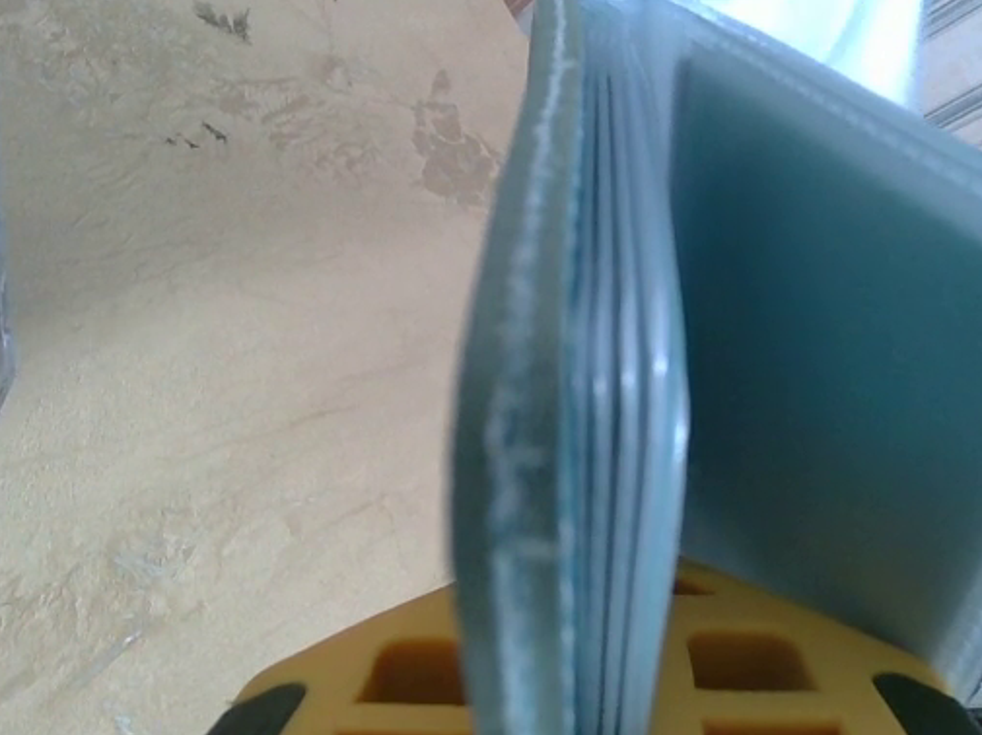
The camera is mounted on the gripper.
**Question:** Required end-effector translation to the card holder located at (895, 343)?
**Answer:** Right 2.6 cm, up 4.2 cm, back 1.3 cm.

